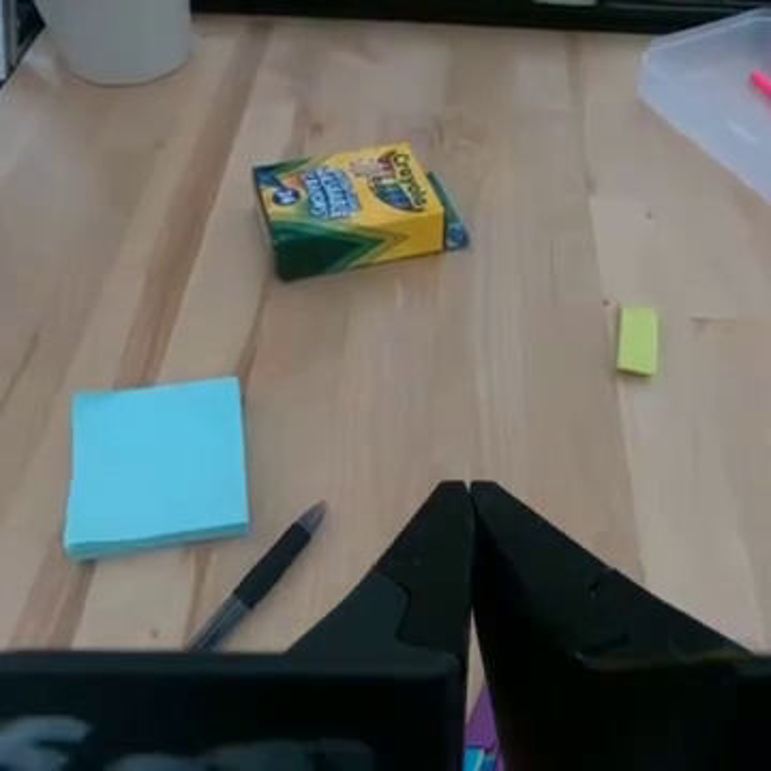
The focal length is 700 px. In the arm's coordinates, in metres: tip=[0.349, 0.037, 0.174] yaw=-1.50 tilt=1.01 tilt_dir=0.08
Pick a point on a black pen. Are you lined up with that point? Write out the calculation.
Black pen: at (262, 577)
Spot straight below the gripper: (429, 743)
Offset right in the picture ≈ -0.069 m
Offset up in the picture ≈ 0.062 m
Picture right, in the arm's axes = (cos(yaw), sin(yaw)) = (cos(-1.50), sin(-1.50)) = (0.071, -0.997)
Picture up, in the arm's axes = (-sin(yaw), cos(yaw)) = (0.997, 0.071)
Move = offset right · picture right + offset up · picture up = -0.069 · (0.071, -0.997) + 0.062 · (0.997, 0.071) = (0.057, 0.073) m
Target = tip + move = (0.349, 0.037) + (0.057, 0.073) = (0.406, 0.110) m
Length of the move = √(0.057² + 0.073²) = 0.093 m
Lined up (within 0.02 m)? 0.093 ≥ 0.02, so no
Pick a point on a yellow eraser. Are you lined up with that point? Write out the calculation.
Yellow eraser: at (639, 324)
Spot straight below the gripper: (429, 743)
Offset right in the picture ≈ 0.117 m
Offset up in the picture ≈ 0.202 m
Picture right, in the arm's axes = (cos(yaw), sin(yaw)) = (cos(-1.50), sin(-1.50)) = (0.071, -0.997)
Picture up, in the arm's axes = (-sin(yaw), cos(yaw)) = (0.997, 0.071)
Move = offset right · picture right + offset up · picture up = 0.117 · (0.071, -0.997) + 0.202 · (0.997, 0.071) = (0.210, -0.102) m
Target = tip + move = (0.349, 0.037) + (0.210, -0.102) = (0.559, -0.065) m
Length of the move = √(0.210² + (-0.102)²) = 0.233 m
Lined up (within 0.02 m)? 0.233 ≥ 0.02, so no
